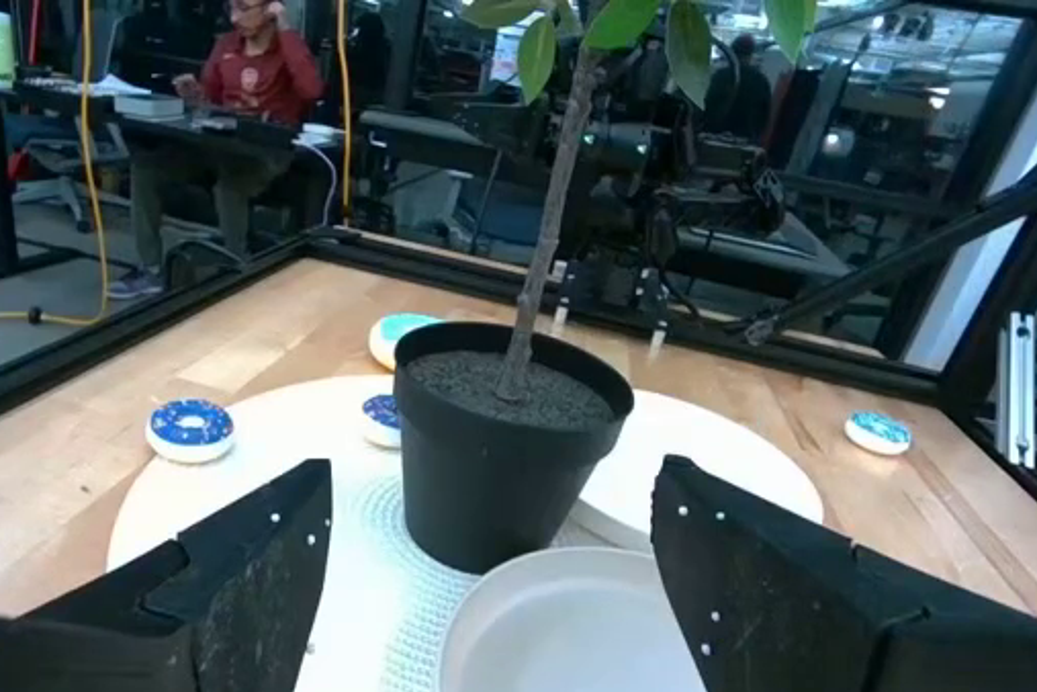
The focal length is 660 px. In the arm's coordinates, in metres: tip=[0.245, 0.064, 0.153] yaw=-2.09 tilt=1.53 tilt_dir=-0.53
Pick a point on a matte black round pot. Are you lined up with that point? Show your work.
Matte black round pot: at (496, 471)
Going straight down, the gripper lands: below the picture
Gap right in the picture ≈ 0.034 m
Gap up in the picture ≈ 0.168 m
Picture right, in the arm's axes = (cos(yaw), sin(yaw)) = (cos(-2.09), sin(-2.09)) = (-0.496, -0.868)
Picture up, in the arm's axes = (-sin(yaw), cos(yaw)) = (0.868, -0.496)
Move = gap right × picture right + gap up × picture up = 0.034 × (-0.496, -0.868) + 0.168 × (0.868, -0.496) = (0.129, -0.113) m
Goal = tip + move = (0.245, 0.064) + (0.129, -0.113) = (0.374, -0.049) m
Length of the move = √(0.129² + (-0.113)²) = 0.171 m
Lined up (within 0.02 m)? 0.171 ≥ 0.02, so no
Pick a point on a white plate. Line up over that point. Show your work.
White plate: at (567, 662)
Going straight down, the gripper lands: below the picture
Gap right in the picture ≈ 0.078 m
Gap up in the picture ≈ 0.130 m
Picture right, in the arm's axes = (cos(yaw), sin(yaw)) = (cos(-2.09), sin(-2.09)) = (-0.496, -0.868)
Picture up, in the arm's axes = (-sin(yaw), cos(yaw)) = (0.868, -0.496)
Move = gap right × picture right + gap up × picture up = 0.078 × (-0.496, -0.868) + 0.130 × (0.868, -0.496) = (0.074, -0.132) m
Goal = tip + move = (0.245, 0.064) + (0.074, -0.132) = (0.319, -0.068) m
Length of the move = √(0.074² + (-0.132)²) = 0.151 m
Lined up before moving (within 0.02 m)? 0.151 ≥ 0.02, so no
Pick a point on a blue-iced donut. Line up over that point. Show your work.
Blue-iced donut: at (191, 426)
Going straight down, the gripper lands: below the picture
Gap right in the picture ≈ -0.131 m
Gap up in the picture ≈ 0.253 m
Picture right, in the arm's axes = (cos(yaw), sin(yaw)) = (cos(-2.09), sin(-2.09)) = (-0.496, -0.868)
Picture up, in the arm's axes = (-sin(yaw), cos(yaw)) = (0.868, -0.496)
Move = gap right × picture right + gap up × picture up = -0.131 × (-0.496, -0.868) + 0.253 × (0.868, -0.496) = (0.285, -0.012) m
Goal = tip + move = (0.245, 0.064) + (0.285, -0.012) = (0.530, 0.052) m
Length of the move = √(0.285² + (-0.012)²) = 0.285 m
Lined up before moving (within 0.02 m)? 0.285 ≥ 0.02, so no
